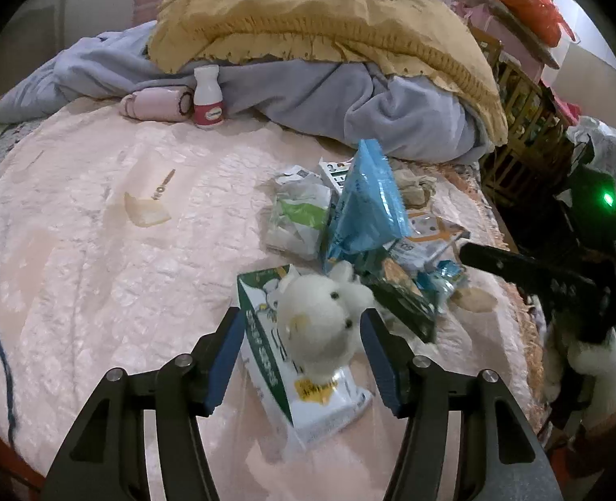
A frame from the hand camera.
Looking at the crumpled green wrapper at (299, 215) and the small white bottle at (207, 96), what sits nearer the lens is the crumpled green wrapper.
Seen from the camera, the white plush toy at (321, 317) lies at a depth of 0.128 meters.
Of the pink roll at (153, 105) and the pink bed cover at (104, 273), the one nearer the lens is the pink bed cover.
